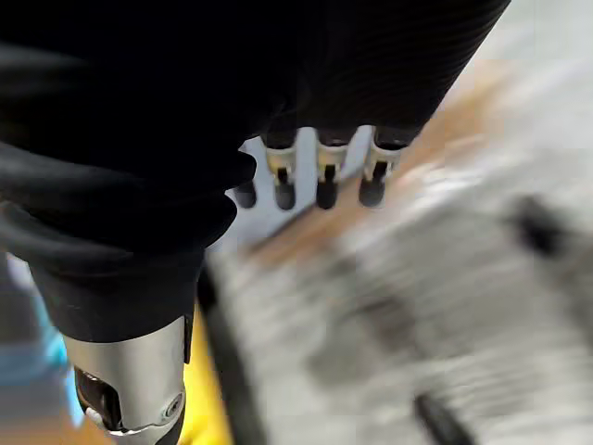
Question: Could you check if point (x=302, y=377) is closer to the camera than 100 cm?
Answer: yes

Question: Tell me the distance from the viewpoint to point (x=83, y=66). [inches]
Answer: 1.7 in

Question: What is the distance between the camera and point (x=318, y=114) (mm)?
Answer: 78 mm

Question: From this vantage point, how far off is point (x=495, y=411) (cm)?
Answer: 48.1 cm

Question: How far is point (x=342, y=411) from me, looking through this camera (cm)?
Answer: 61.3 cm

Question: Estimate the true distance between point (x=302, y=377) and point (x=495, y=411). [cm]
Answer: 37.6 cm

